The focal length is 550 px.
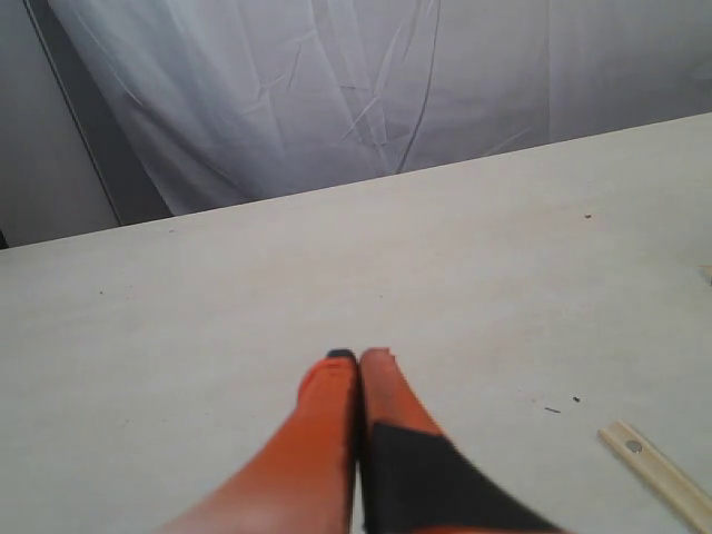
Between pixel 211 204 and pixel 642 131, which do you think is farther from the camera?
pixel 211 204

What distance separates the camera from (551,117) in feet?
2.653

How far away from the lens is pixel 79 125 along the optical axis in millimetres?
980

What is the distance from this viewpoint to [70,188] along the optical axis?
100.1 cm

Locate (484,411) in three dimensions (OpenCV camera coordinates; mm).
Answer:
(83, 107, 349)

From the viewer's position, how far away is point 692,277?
42.7 centimetres

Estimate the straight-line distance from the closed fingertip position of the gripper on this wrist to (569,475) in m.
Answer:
0.237

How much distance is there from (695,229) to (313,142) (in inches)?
20.04

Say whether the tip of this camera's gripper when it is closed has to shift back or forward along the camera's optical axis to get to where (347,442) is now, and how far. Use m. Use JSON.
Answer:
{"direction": "back", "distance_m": 0.037}

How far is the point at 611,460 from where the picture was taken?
30.6 centimetres

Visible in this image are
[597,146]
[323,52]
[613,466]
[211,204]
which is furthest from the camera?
[211,204]

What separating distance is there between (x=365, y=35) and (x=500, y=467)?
0.591m

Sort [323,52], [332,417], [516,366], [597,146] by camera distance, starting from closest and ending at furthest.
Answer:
[332,417]
[516,366]
[597,146]
[323,52]

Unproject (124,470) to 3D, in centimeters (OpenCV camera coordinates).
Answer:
(-14.8, 14.7, 35.6)

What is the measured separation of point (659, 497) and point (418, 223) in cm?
34.1

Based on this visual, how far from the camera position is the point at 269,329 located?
457mm

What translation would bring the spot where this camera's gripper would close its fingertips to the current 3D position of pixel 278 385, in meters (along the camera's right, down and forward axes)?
(-0.057, 0.072, 0.279)

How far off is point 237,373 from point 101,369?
4.76 inches

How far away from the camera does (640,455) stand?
0.301 m

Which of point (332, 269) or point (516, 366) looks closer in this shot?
point (516, 366)

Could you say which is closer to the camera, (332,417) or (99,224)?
(332,417)

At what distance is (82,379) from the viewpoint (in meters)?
0.444

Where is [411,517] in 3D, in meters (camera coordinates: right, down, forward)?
(0.006, 0.031, 0.061)

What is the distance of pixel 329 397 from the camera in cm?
9.3

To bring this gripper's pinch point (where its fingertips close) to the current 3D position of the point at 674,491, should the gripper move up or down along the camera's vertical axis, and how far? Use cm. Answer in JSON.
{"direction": "down", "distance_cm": 9.5}

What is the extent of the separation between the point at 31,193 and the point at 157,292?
0.562 meters

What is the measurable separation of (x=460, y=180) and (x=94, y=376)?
43.1 cm
